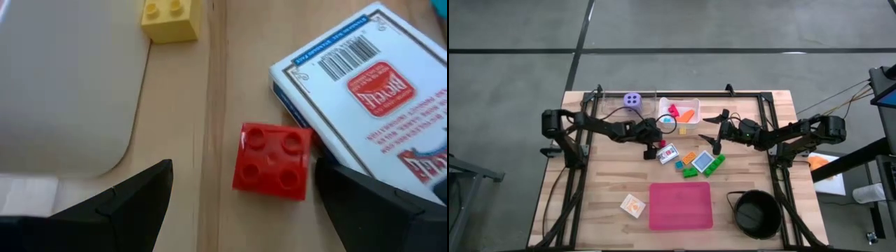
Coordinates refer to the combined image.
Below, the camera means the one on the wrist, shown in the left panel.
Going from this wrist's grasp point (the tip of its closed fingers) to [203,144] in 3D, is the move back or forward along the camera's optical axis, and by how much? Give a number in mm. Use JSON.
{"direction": "forward", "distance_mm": 22}

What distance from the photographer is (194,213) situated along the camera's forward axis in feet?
0.40

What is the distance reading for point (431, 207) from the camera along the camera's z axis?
0.06 m

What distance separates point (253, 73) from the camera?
0.14 meters

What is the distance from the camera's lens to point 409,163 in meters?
0.09

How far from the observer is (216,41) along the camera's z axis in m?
0.15

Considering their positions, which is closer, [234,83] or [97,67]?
[97,67]

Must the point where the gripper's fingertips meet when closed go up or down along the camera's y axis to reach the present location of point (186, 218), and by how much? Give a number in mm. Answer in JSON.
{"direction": "down", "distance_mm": 30}

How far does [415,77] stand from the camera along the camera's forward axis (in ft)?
0.33

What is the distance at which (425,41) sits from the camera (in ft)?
0.33

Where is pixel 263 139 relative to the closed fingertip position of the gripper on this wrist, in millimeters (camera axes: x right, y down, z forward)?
(7, -14, -5)

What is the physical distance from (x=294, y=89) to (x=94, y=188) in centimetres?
13.0

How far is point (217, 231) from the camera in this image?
11.7 centimetres

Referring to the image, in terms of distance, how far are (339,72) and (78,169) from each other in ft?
0.46

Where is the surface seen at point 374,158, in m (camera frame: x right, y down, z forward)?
(0.062, 0.013, 0.094)

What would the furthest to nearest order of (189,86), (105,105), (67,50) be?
(189,86)
(105,105)
(67,50)

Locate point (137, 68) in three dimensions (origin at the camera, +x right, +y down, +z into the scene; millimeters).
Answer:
(-57, -39, 147)

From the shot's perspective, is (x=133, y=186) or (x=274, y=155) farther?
(x=274, y=155)

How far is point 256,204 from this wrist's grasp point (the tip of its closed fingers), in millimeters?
22

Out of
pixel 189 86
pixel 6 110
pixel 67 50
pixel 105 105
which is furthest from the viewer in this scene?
pixel 189 86

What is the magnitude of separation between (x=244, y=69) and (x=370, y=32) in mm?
68

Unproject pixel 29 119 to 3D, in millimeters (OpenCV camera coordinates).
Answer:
(-71, -3, 82)

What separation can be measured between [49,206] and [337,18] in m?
0.21

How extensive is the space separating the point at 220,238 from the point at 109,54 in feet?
0.37

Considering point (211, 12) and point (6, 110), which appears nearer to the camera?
point (6, 110)

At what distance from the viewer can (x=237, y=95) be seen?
0.448ft

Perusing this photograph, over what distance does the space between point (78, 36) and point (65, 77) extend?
2.0cm
